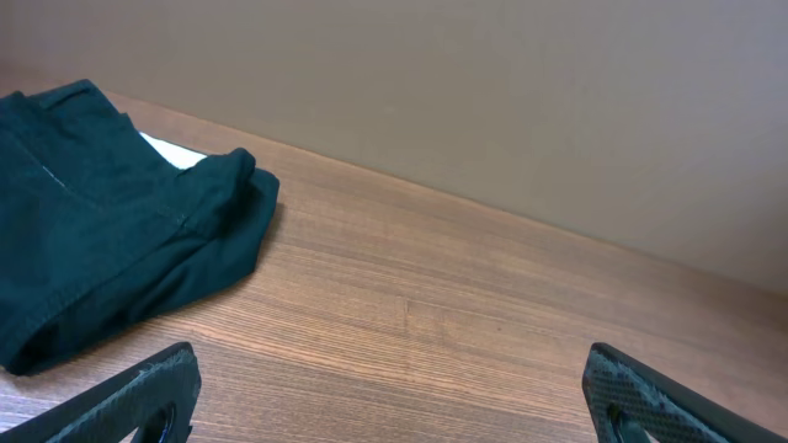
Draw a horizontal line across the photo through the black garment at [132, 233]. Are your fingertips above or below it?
Below.
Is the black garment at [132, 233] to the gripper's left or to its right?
Left.
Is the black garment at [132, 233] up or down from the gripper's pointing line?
Down.
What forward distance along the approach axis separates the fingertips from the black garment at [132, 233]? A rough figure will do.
0.19 meters.
